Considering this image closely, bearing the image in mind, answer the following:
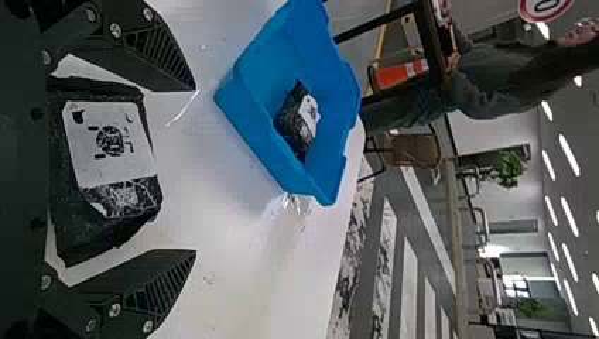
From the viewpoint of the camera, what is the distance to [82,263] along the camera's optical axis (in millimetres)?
232

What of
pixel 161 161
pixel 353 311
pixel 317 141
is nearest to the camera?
pixel 161 161

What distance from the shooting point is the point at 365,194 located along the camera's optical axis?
2.869m

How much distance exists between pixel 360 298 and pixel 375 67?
9.215ft

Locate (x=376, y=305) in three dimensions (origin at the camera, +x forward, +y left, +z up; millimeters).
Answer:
(2569, -607, -1160)

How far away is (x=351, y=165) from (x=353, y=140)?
0.286 feet

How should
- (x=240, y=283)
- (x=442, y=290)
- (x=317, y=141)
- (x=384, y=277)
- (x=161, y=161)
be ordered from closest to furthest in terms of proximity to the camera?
(x=161, y=161) → (x=240, y=283) → (x=317, y=141) → (x=384, y=277) → (x=442, y=290)

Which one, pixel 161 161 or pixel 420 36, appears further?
pixel 420 36

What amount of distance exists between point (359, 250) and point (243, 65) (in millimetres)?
2372

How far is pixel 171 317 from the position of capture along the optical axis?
288 millimetres

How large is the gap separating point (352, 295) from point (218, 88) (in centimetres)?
220.0

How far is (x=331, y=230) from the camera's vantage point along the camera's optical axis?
58.5 centimetres

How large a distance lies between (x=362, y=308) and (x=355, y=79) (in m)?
2.171

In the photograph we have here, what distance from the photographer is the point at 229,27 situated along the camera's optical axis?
1.394 feet

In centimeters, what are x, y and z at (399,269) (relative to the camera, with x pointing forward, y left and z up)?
(307.9, -95.4, -101.8)

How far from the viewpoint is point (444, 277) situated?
520.6 cm

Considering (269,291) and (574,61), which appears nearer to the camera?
(269,291)

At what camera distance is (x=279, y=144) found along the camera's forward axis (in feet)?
1.240

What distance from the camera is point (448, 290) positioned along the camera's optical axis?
5.409 meters

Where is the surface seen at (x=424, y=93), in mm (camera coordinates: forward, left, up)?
(1443, -567, 351)

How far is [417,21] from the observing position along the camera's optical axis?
3.982 feet

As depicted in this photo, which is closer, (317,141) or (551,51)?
(317,141)

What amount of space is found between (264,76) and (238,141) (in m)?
0.138
